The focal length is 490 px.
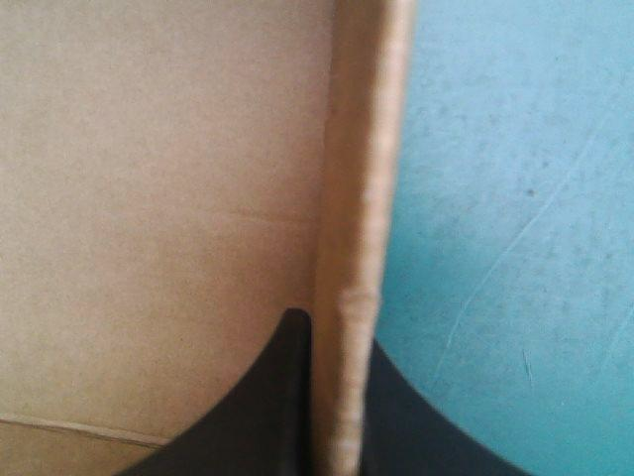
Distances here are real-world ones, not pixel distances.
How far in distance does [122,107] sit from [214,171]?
0.106ft

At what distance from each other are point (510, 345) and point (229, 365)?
8.8 centimetres

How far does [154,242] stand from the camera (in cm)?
15.0

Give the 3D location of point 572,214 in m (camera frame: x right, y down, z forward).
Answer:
(0.075, 0.000, 0.144)

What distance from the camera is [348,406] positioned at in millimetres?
79

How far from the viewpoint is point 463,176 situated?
14.5 centimetres

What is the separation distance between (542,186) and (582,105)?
25 millimetres

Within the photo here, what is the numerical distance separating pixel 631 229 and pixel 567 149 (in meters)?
0.030

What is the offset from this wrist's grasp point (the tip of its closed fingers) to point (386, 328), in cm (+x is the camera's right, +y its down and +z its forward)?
(2.1, 0.4, 3.2)

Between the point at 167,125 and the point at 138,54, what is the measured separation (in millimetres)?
21

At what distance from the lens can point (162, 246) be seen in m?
0.150

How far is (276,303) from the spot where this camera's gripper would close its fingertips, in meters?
0.033

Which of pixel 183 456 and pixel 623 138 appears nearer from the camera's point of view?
pixel 183 456

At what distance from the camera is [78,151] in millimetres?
147

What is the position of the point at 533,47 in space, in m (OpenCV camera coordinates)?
(0.061, -0.047, 0.138)

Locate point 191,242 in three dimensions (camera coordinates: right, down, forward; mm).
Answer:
(-38, 8, 150)

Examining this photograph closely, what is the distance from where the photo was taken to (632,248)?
14.4 centimetres

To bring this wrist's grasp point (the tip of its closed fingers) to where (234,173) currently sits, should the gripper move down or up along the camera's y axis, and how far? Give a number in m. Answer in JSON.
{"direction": "up", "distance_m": 0.045}

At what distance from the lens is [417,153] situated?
14.5 cm

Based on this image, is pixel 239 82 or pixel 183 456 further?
pixel 239 82

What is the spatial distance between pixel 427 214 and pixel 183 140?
7.6 centimetres

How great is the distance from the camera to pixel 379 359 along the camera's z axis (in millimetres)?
93

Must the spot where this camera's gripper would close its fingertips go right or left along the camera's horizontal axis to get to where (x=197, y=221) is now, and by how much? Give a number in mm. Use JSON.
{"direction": "left", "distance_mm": 37}

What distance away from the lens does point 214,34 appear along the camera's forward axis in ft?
0.454

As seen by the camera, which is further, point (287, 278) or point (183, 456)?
point (287, 278)
